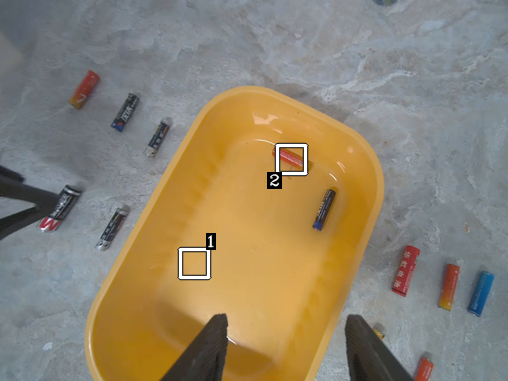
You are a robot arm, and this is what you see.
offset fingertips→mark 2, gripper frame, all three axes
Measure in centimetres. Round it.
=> right by 0 centimeters, then up by 2 centimeters, then forward by 17 centimeters
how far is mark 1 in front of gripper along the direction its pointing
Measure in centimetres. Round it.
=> 11 centimeters
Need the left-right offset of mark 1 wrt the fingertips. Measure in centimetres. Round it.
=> left by 10 centimeters
